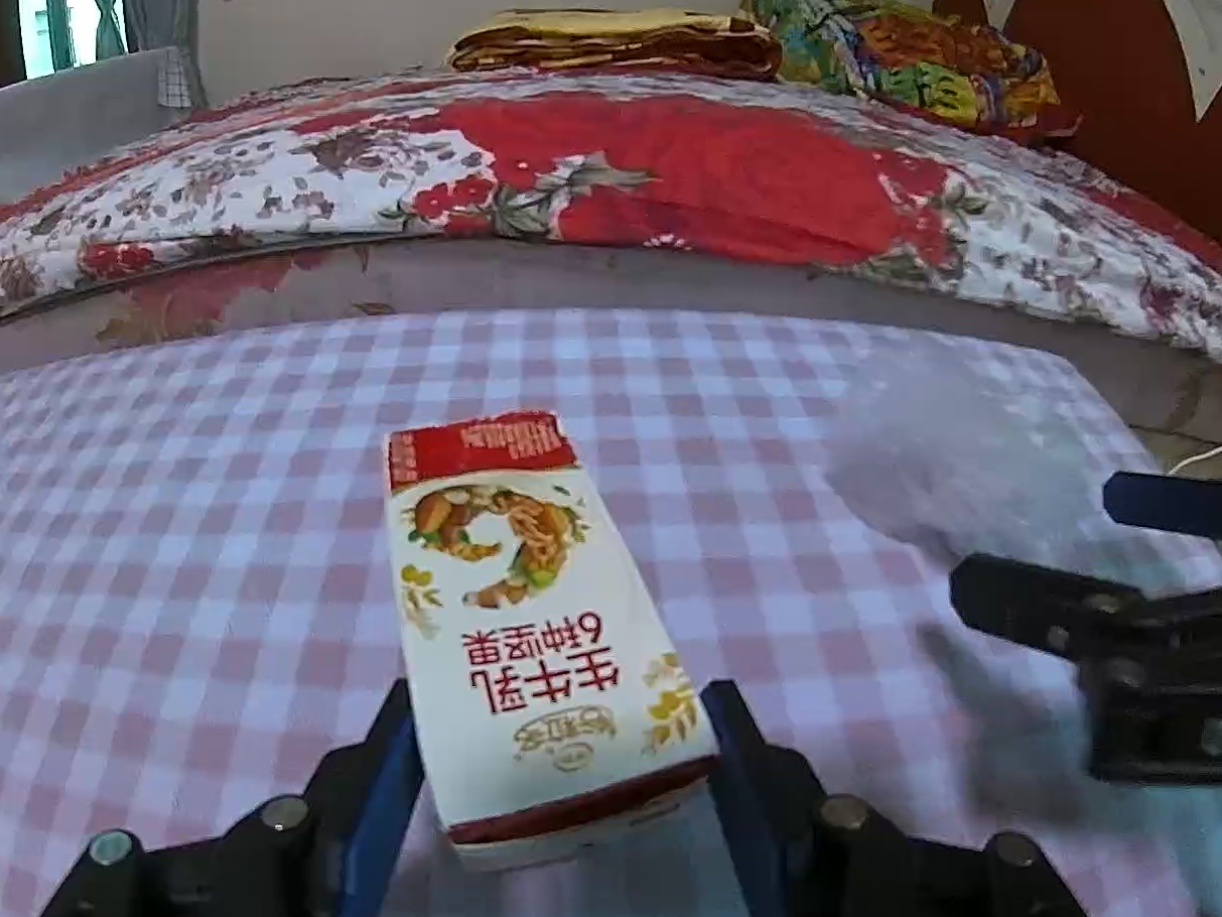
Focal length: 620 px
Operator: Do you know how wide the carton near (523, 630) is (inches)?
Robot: 2.0
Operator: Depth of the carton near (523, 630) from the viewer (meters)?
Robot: 0.118
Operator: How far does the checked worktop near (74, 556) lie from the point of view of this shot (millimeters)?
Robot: 186
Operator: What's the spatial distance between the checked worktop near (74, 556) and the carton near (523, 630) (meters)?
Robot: 0.196
